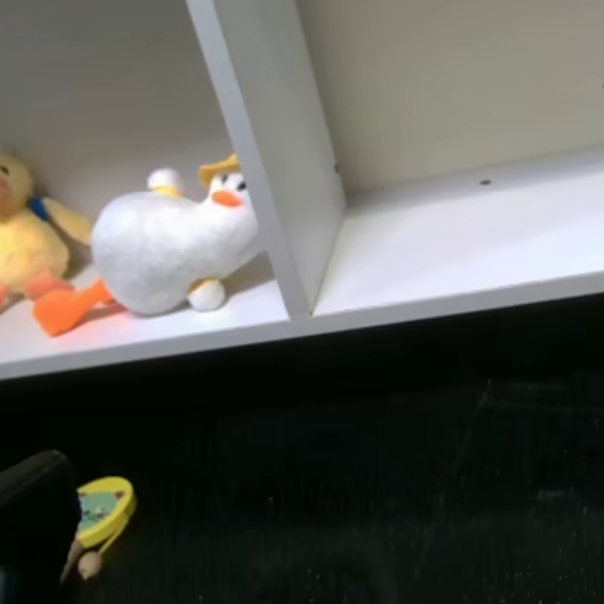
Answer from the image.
The white goose plush at (173,242) is the destination. Which way should the yellow duck plush at (11,240) be pushed: left or right? Right
If we drive the gripper forward 51 cm, do the fingertips go past the point where they'd be even with the yellow duck plush at (11,240)? Yes
